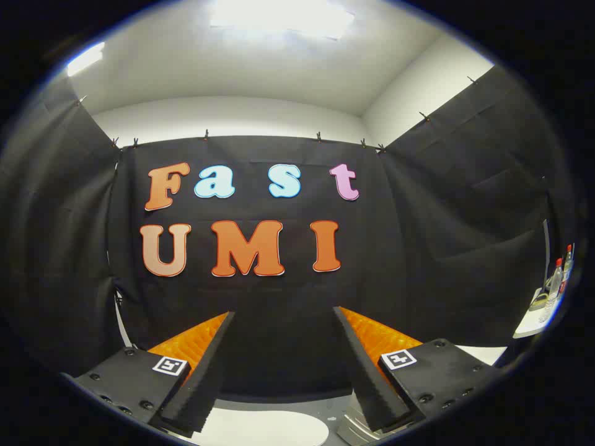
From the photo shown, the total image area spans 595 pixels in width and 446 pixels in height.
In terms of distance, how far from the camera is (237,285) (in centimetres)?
101.2

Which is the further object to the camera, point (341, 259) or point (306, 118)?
point (306, 118)

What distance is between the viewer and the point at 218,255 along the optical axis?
103.1 cm

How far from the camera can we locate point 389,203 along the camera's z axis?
138.5cm

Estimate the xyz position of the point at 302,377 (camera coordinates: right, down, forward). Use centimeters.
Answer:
(5.7, 111.5, 91.9)

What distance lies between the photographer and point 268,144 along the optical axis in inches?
52.24

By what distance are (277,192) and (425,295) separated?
1231mm

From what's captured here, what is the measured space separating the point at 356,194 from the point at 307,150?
0.503m

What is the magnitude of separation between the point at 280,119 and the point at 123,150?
1897 millimetres

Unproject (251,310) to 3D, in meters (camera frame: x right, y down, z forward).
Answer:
(-0.245, 0.541, 0.987)

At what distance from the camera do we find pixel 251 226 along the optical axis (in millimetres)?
1111

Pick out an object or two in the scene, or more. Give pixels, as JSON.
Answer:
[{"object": "small white shelf", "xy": [528, 325]}, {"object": "bright ceiling light panel", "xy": [280, 15]}]

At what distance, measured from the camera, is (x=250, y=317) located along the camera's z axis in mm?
975

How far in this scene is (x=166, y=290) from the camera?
937 mm

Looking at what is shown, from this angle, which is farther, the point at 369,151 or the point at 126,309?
the point at 369,151

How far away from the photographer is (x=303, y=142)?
1.404 m

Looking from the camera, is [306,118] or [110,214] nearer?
[110,214]

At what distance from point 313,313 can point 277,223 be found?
2.056 ft
